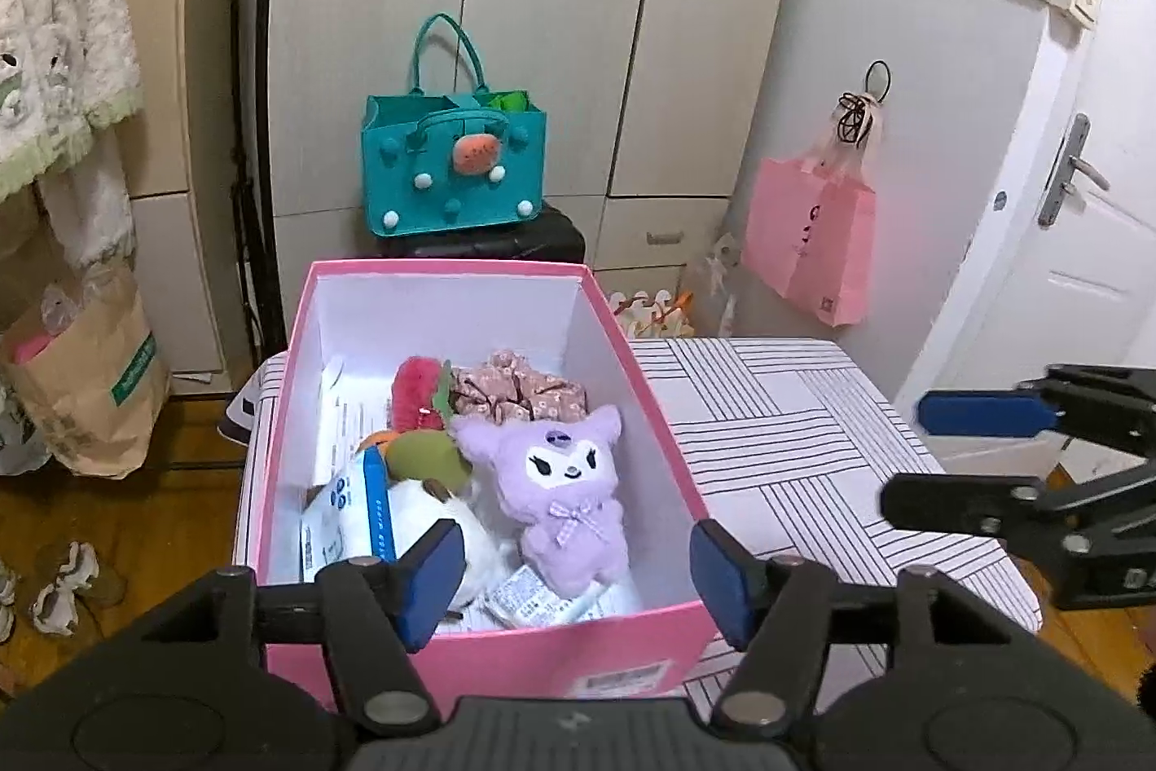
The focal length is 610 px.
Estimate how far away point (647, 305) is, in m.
1.50
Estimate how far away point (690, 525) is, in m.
0.29
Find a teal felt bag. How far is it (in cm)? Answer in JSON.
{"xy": [443, 164], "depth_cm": 90.5}
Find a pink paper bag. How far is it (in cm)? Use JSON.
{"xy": [810, 234], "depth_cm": 109.5}
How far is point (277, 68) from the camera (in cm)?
84.3
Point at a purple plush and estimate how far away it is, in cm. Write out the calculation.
Position in the image: (556, 480)
Endpoints: (534, 420), (546, 584)
Size in pixels = √((546 − 534)² + (584 − 420)²) = 164 px
Physical size ≈ 9.4 cm
Distance from the camera = focal length × physical size ÷ size in pixels = 610 × 9.4 ÷ 164 = 35.0 cm
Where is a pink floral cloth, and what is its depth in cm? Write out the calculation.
Position in the image: (503, 389)
Endpoints: (453, 388), (579, 384)
Size in pixels = √((579 − 453)² + (388 − 384)²) = 126 px
Physical size ≈ 9.6 cm
Distance from the camera = focal length × physical size ÷ size in pixels = 610 × 9.6 ÷ 126 = 46.5 cm
